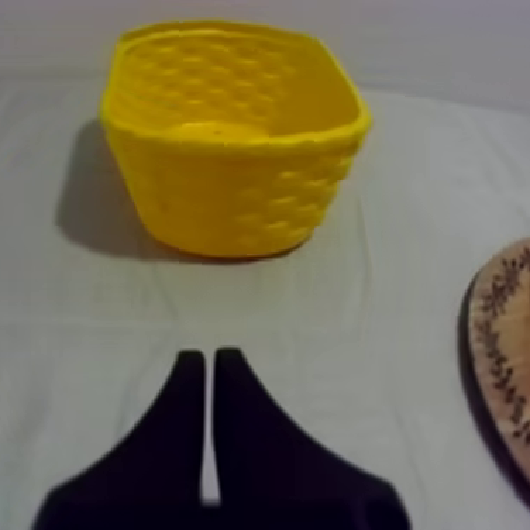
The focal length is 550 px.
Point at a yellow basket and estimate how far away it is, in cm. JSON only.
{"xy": [236, 114], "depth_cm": 54.5}
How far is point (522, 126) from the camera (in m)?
0.645
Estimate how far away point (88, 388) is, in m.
0.333
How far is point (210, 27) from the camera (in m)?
0.489
